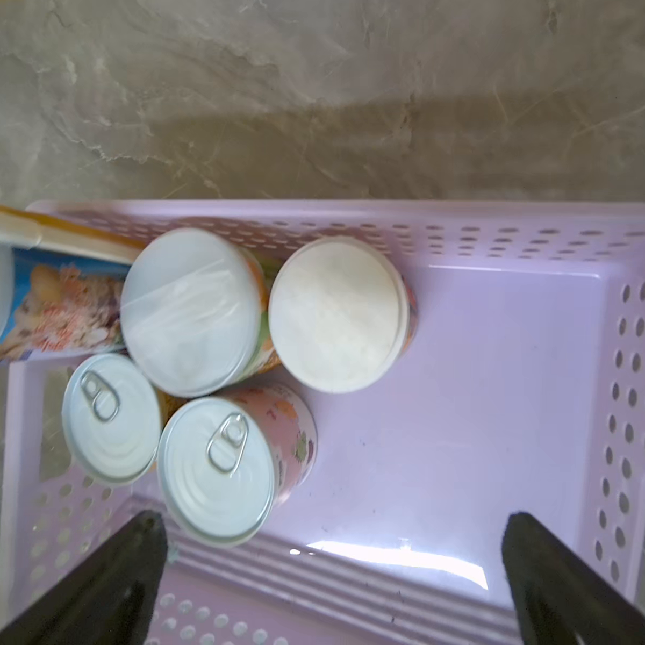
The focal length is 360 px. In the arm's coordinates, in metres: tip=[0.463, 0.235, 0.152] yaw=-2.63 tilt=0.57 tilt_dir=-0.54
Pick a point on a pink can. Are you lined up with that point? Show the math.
Pink can: at (238, 442)
Where the gripper would land: (394, 415)
Gap right in the picture ~ -0.076 m
Gap up in the picture ~ -0.007 m
Picture right, in the arm's axes = (cos(yaw), sin(yaw)) = (cos(-2.63), sin(-2.63)) = (-0.872, -0.490)
Picture up, in the arm's axes = (-sin(yaw), cos(yaw)) = (0.490, -0.872)
Move = gap right * picture right + gap up * picture up = -0.076 * (-0.872, -0.490) + (-0.007) * (0.490, -0.872) = (0.063, 0.043) m
New position = tip + move = (0.463, 0.235) + (0.063, 0.043) = (0.526, 0.278) m
Distance to move = sqrt(0.063**2 + 0.043**2) = 0.076 m
Lined up (within 0.02 m)? 0.076 >= 0.02, so no
